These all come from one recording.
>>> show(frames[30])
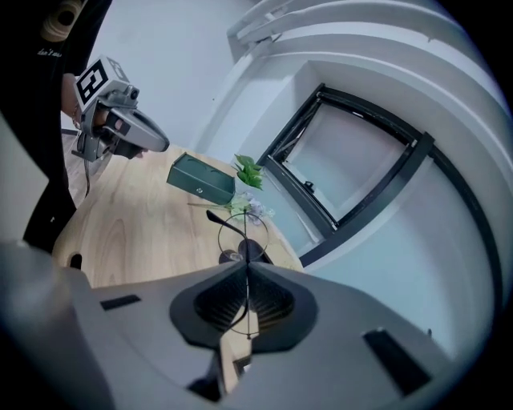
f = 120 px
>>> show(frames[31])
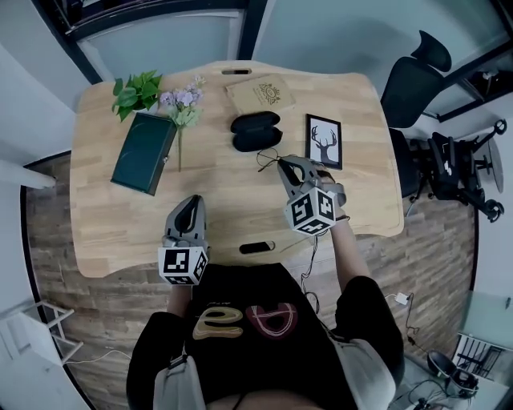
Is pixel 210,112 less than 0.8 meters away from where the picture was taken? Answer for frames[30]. no
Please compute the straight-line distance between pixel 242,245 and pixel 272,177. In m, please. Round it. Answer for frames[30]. about 0.87 meters
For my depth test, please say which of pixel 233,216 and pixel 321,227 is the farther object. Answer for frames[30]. pixel 321,227
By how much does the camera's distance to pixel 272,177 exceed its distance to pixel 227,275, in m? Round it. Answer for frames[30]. about 1.01 meters
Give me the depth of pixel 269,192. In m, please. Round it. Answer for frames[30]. about 1.12 meters
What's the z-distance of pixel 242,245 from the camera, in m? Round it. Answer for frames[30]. about 0.33 meters
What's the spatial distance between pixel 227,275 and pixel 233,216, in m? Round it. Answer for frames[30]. about 0.37 meters
